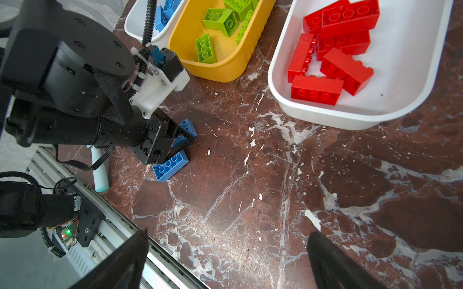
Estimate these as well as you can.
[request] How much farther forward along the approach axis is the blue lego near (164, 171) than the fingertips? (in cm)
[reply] 19.4cm
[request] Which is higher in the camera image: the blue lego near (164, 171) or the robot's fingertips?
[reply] the blue lego near (164, 171)
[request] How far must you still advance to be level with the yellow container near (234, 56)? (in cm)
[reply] 22.6cm
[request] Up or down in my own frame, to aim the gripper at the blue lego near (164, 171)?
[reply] down
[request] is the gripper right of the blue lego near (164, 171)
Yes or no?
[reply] yes
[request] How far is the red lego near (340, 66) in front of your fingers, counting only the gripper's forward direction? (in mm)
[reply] 182mm
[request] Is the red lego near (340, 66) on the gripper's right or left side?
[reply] right
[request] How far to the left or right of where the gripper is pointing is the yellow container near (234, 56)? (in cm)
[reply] right by 1.7cm
